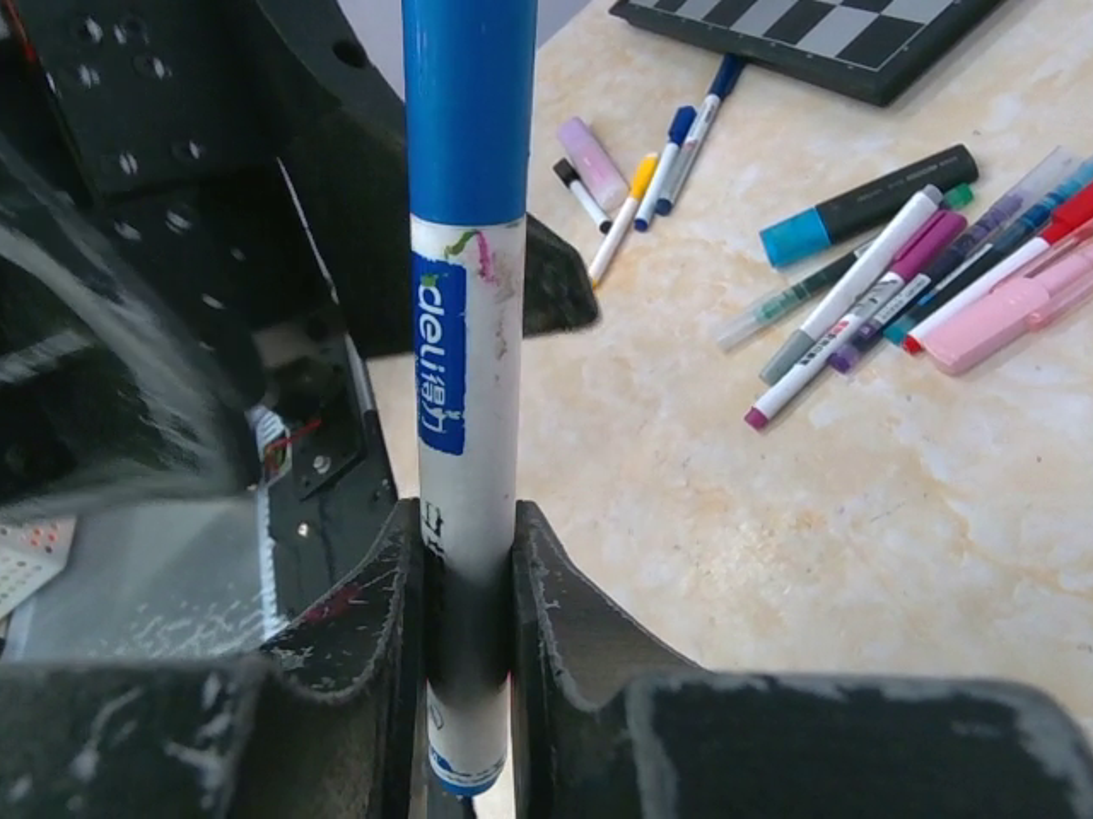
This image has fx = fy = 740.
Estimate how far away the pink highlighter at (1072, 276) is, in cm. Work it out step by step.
Physical size: about 2.3 cm
Edge pixels: (1056, 253), (1087, 298)
Size in pixels = sqrt((1087 - 1056)^2 + (298 - 253)^2) = 55 px
Depth = focal length * physical size / size in pixels = 740 * 2.3 / 55 = 30.9 cm
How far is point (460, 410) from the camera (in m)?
0.10
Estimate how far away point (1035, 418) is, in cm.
29.6
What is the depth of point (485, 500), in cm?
10.7
